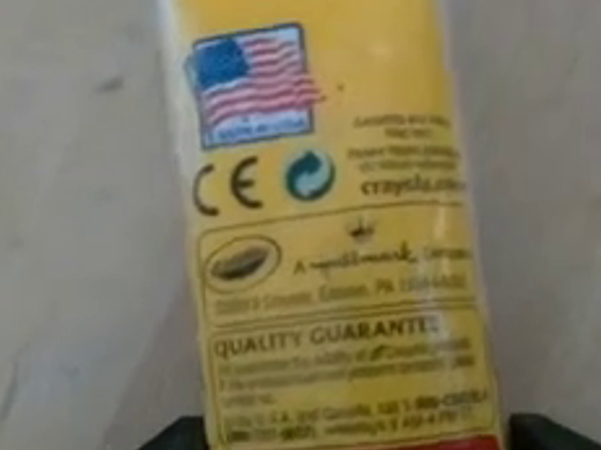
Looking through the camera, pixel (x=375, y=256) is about 8.7 centimetres away.
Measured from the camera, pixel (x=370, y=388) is 8.5 centimetres away.
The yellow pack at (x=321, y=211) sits 8.8 centimetres from the camera.
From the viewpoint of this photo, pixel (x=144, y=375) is 9.8 centimetres away.
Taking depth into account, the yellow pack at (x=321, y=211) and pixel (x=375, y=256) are 0.7 centimetres apart.
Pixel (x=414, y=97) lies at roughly 9.0 centimetres from the camera.
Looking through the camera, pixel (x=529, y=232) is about 10.0 centimetres away.
